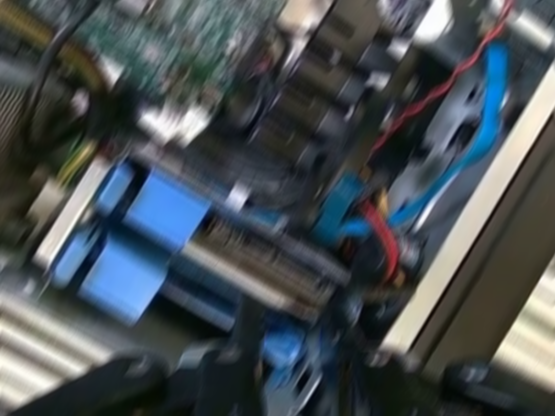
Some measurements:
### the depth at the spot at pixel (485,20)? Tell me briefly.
That's 23.9 cm.

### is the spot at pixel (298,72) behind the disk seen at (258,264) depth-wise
Yes.

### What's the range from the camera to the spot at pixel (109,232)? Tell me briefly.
The camera is 22.2 cm from the spot at pixel (109,232).

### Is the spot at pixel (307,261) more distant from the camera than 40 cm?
No.

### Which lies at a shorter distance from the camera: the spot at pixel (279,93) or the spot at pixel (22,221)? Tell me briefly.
the spot at pixel (22,221)

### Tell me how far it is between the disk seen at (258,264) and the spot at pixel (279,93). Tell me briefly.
The distance is about 10.0 cm.

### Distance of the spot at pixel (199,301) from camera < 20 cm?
No.

